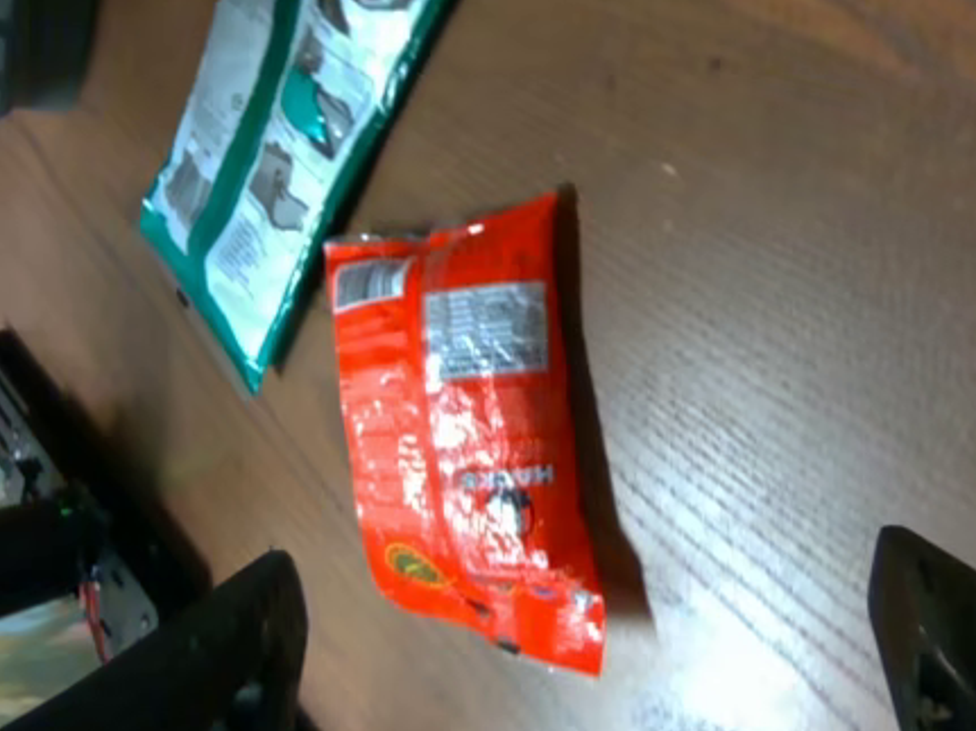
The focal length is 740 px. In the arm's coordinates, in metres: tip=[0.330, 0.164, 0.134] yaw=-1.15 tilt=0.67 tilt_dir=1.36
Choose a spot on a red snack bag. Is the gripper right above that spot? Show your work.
Red snack bag: pixel (447, 302)
Where the gripper would land: (839, 431)
Error right in the picture ≈ -0.127 m
Error up in the picture ≈ 0.037 m
Picture right, in the arm's axes = (cos(yaw), sin(yaw)) = (cos(-1.15), sin(-1.15)) = (0.408, -0.913)
Picture up, in the arm's axes = (-sin(yaw), cos(yaw)) = (0.913, 0.408)
Move = error right × picture right + error up × picture up = -0.127 × (0.408, -0.913) + 0.037 × (0.913, 0.408) = (-0.018, 0.131) m
New position = tip + move = (0.330, 0.164) + (-0.018, 0.131) = (0.312, 0.295) m
Length of the move = √((-0.018)² + 0.131²) = 0.132 m
Lined up (within 0.02 m)? 0.132 ≥ 0.02, so no
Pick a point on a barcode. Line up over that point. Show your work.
Barcode: pixel (372, 279)
Where the gripper would land: (839, 431)
Error right in the picture ≈ -0.165 m
Error up in the picture ≈ 0.045 m
Picture right, in the arm's axes = (cos(yaw), sin(yaw)) = (cos(-1.15), sin(-1.15)) = (0.408, -0.913)
Picture up, in the arm's axes = (-sin(yaw), cos(yaw)) = (0.913, 0.408)
Move = error right × picture right + error up × picture up = -0.165 × (0.408, -0.913) + 0.045 × (0.913, 0.408) = (-0.026, 0.169) m
New position = tip + move = (0.330, 0.164) + (-0.026, 0.169) = (0.304, 0.333) m
Length of the move = √((-0.026)² + 0.169²) = 0.171 m
Already lined up (within 0.02 m)? 0.171 ≥ 0.02, so no
